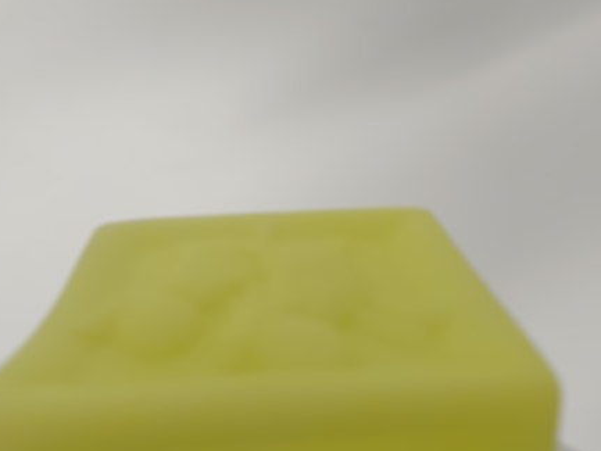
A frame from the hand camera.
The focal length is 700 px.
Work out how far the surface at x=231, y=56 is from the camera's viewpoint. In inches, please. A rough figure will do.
12 in.
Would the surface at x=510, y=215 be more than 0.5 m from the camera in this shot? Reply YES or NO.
NO.
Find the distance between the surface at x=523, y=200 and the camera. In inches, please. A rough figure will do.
13 in.
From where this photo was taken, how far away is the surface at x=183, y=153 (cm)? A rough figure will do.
32 cm.
